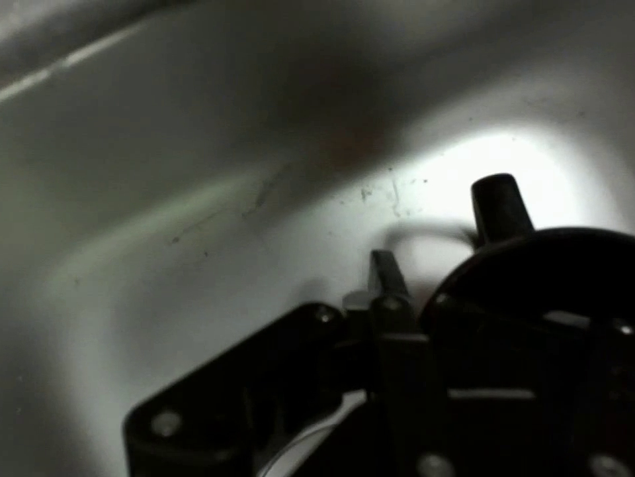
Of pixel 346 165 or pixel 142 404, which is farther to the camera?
pixel 346 165

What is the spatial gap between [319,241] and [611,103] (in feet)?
0.49

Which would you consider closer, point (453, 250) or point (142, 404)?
point (142, 404)

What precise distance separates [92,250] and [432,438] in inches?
7.07

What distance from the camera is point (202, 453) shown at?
3.35 inches

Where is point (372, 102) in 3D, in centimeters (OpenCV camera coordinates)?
(2.4, -6.1, 21.9)

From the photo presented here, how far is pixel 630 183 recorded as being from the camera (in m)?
0.23

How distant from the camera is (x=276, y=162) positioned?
214 mm

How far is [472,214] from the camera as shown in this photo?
0.747 feet

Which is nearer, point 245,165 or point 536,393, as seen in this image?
point 536,393

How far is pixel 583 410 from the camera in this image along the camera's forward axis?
0.08 meters

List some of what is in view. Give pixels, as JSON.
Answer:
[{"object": "short dark handle", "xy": [501, 205]}]

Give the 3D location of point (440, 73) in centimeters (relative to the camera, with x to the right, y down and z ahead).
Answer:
(5.5, -7.4, 22.1)

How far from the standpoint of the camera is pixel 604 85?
22.7cm

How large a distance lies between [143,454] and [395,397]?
4.3cm

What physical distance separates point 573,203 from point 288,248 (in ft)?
0.45

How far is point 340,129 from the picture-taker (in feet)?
0.71

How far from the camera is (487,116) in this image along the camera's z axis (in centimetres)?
22.5
